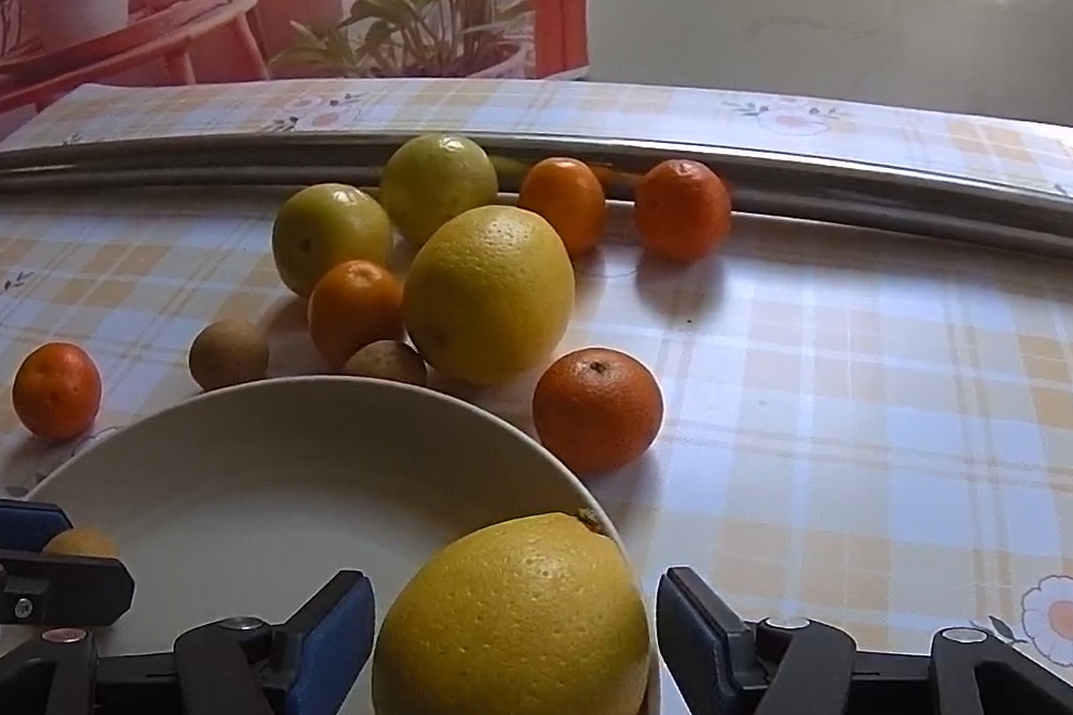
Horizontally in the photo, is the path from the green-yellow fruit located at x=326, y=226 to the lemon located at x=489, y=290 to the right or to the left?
Right
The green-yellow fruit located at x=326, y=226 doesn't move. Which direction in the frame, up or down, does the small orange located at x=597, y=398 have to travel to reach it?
Up
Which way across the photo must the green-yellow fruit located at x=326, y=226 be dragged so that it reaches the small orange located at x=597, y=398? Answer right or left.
Right
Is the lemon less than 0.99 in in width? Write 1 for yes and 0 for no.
0
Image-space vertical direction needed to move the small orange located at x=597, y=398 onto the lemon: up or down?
Up
